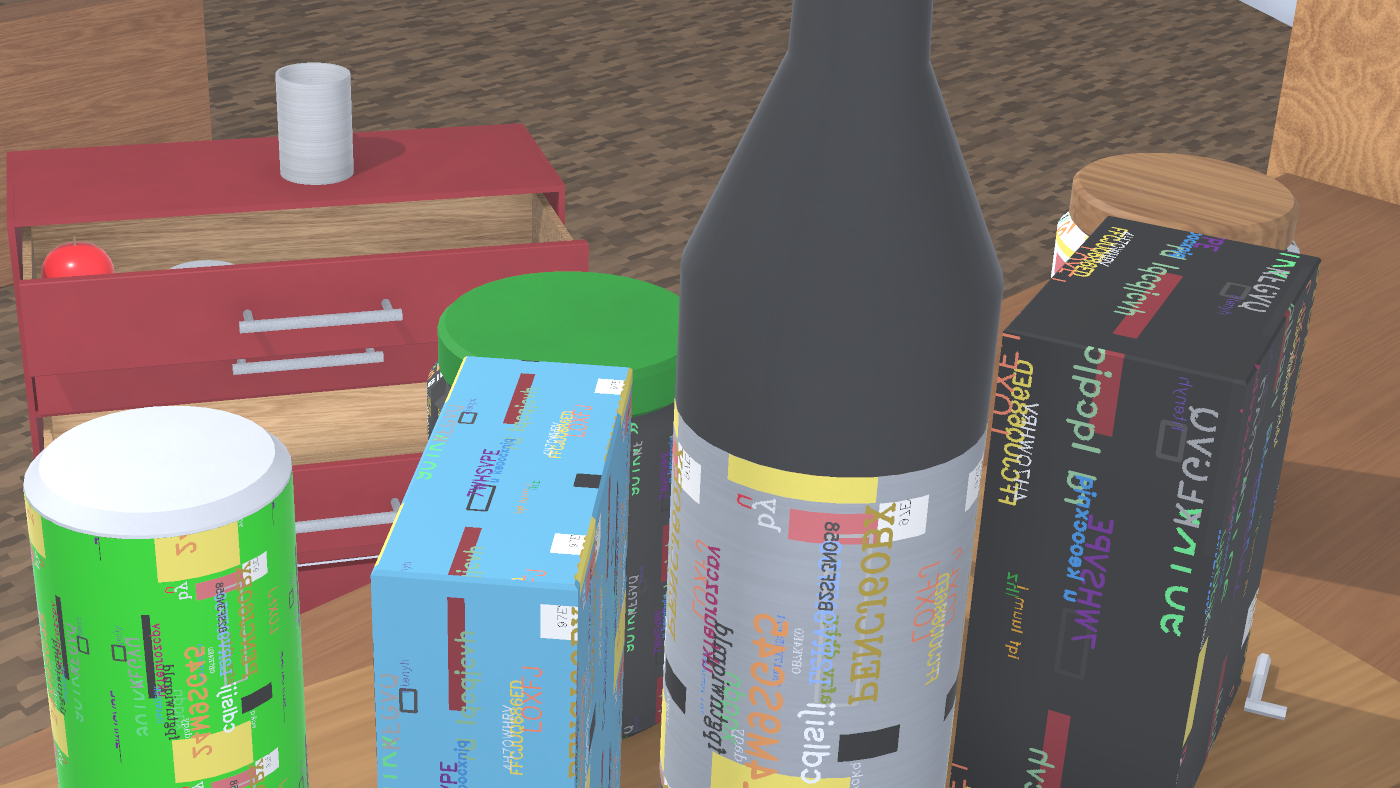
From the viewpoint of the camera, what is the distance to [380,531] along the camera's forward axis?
6.484ft

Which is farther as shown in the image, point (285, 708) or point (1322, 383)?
point (1322, 383)

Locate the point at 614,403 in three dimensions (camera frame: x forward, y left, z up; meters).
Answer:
(0.423, 0.018, -0.002)

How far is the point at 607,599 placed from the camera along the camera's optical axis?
418mm

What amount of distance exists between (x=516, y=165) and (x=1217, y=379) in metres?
1.634

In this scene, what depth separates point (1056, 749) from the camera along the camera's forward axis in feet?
1.896

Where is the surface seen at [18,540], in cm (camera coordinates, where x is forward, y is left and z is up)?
(236.5, 80.0, -17.2)

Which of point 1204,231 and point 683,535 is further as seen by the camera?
point 1204,231

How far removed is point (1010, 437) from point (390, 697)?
0.230 meters

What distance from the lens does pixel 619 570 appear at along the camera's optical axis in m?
0.443

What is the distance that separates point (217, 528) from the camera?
19.27 inches

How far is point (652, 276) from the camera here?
316.9 cm

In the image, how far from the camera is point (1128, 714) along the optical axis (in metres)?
0.563

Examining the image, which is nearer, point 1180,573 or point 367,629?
point 1180,573

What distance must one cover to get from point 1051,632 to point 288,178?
5.172 ft

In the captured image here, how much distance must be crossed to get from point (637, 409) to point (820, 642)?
0.373 ft

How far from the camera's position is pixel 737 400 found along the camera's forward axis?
457 millimetres
